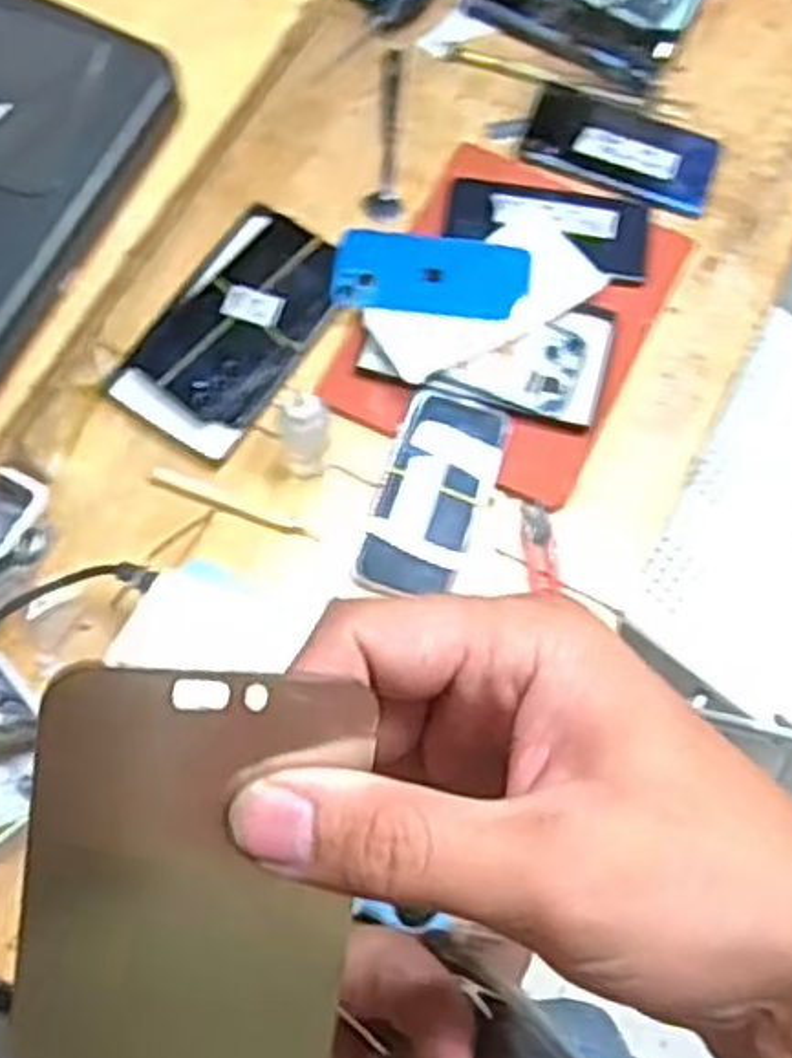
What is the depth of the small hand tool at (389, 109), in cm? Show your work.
Opposite edges: (385, 51), (383, 223)
Real span across the view ≈ 13.6 cm
Span in the image = sqrt((385 - 383)^2 + (223 - 51)^2) = 172 px
Focal length ≈ 1140 px
Distance from the camera = focal length * real span / span in the image = 1140 * 13.6 / 172 = 90.1 cm
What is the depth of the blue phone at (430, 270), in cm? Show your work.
Opposite edges: (333, 266), (529, 284)
Real span across the view ≈ 14.7 cm
Span in the image = sqrt((529 - 333)^2 + (284 - 266)^2) = 197 px
Distance from the camera = focal length * real span / span in the image = 1140 * 14.7 / 197 = 85.1 cm
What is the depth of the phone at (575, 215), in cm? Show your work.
Opposite edges: (446, 211), (648, 247)
Real span across the view ≈ 15.6 cm
Span in the image = sqrt((648 - 446)^2 + (247 - 211)^2) = 205 px
Distance from the camera = focal length * real span / span in the image = 1140 * 15.6 / 205 = 86.8 cm
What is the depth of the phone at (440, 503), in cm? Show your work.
Opposite edges: (469, 397), (397, 594)
Real span across the view ≈ 15.0 cm
Span in the image = sqrt((469 - 397)^2 + (594 - 397)^2) = 210 px
Distance from the camera = focal length * real span / span in the image = 1140 * 15.0 / 210 = 81.4 cm
